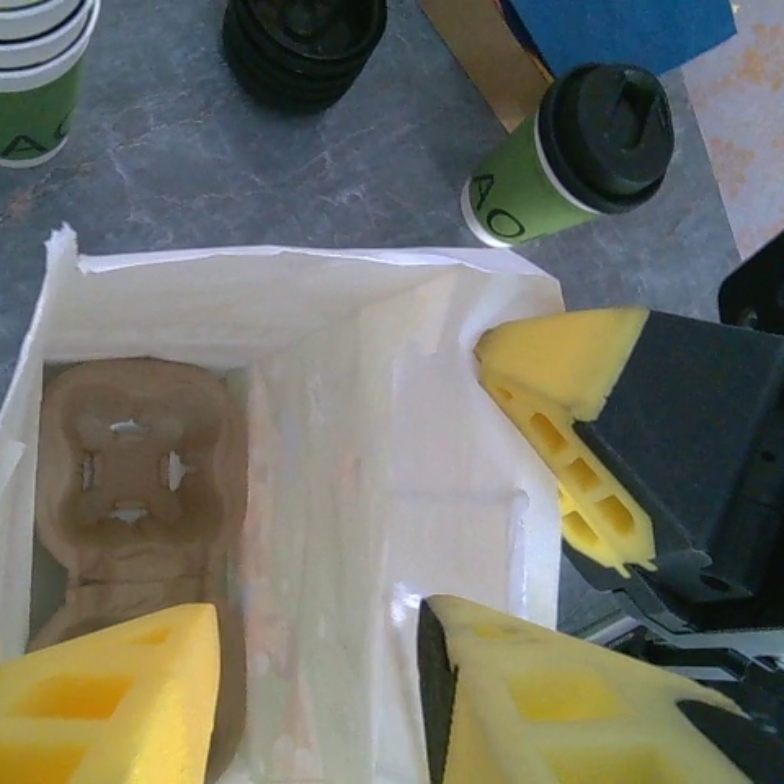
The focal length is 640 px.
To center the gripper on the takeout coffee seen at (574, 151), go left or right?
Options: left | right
right
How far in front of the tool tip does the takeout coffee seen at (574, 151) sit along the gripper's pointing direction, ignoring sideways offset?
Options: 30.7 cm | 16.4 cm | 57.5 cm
30.7 cm
